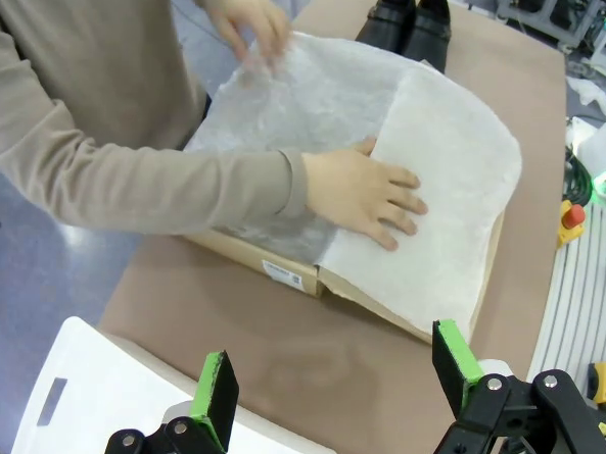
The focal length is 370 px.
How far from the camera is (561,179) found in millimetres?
547

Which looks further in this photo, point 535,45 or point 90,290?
point 90,290

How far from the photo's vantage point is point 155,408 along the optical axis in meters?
0.425

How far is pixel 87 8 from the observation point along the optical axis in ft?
1.171

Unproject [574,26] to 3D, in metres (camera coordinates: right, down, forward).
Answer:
(1.819, -1.344, 1.730)

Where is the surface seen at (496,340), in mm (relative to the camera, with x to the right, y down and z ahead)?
(273, 160, 460)

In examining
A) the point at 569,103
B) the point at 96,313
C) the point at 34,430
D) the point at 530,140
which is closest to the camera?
the point at 34,430

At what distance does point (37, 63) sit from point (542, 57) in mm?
946

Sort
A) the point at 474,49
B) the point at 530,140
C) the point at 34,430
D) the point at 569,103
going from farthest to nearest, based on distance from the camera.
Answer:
the point at 569,103 → the point at 474,49 → the point at 530,140 → the point at 34,430

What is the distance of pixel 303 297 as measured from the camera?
492 mm

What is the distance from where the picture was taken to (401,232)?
40.7cm

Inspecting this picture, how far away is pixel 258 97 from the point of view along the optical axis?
0.501 meters

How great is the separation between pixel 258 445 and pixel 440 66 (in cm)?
66.6

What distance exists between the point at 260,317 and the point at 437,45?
54.6 centimetres

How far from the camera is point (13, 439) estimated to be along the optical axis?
1209mm

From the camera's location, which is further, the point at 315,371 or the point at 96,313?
the point at 96,313

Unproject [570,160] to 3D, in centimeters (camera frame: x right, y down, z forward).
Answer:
(59.7, -14.8, 66.7)

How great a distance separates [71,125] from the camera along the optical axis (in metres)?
0.360

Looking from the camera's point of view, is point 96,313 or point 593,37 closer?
point 96,313

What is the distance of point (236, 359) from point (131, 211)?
240mm

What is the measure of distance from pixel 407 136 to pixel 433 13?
1.127 feet

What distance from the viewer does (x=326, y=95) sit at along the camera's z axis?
0.504m

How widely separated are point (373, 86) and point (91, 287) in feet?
4.952
